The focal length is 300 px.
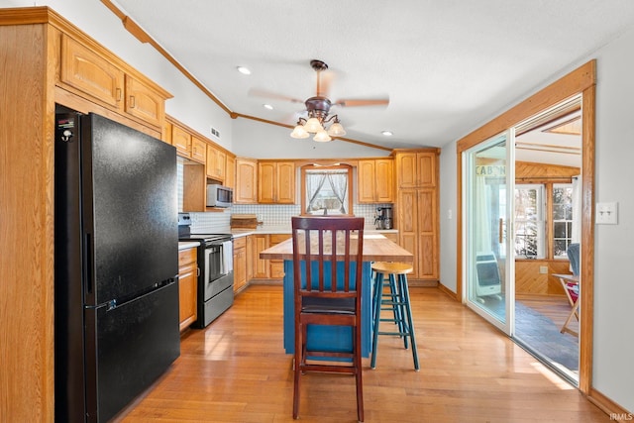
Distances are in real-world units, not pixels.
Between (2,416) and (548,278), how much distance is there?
6008mm

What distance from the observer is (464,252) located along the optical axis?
3.86m

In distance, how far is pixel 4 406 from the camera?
4.77 ft

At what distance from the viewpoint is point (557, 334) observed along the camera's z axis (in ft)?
9.49

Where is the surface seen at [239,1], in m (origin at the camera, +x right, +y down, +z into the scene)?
(-0.53, -1.42, 2.00)

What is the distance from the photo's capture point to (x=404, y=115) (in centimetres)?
352

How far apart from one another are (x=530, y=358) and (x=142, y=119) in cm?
356

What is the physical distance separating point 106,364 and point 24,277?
60 cm

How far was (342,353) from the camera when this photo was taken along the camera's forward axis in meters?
1.95

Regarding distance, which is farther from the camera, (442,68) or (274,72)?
(274,72)

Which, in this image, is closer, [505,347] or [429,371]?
[429,371]

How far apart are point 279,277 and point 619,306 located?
154 inches

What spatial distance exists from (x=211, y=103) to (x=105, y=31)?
1.99 m

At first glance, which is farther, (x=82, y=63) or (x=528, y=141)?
(x=528, y=141)

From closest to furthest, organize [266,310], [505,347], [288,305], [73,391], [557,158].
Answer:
[73,391], [288,305], [505,347], [266,310], [557,158]

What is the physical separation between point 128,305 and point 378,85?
271 centimetres

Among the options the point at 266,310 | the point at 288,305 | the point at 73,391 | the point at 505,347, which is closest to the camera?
the point at 73,391

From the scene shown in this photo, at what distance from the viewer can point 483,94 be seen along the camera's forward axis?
8.79 ft

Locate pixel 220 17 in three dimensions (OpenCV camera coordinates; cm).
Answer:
(-72, -145, 221)

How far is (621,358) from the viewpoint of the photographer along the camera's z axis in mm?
1666

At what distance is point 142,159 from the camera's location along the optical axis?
188cm

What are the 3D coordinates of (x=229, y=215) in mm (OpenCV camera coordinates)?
(-1540, 70, 5191)

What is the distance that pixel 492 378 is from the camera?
2.12 metres
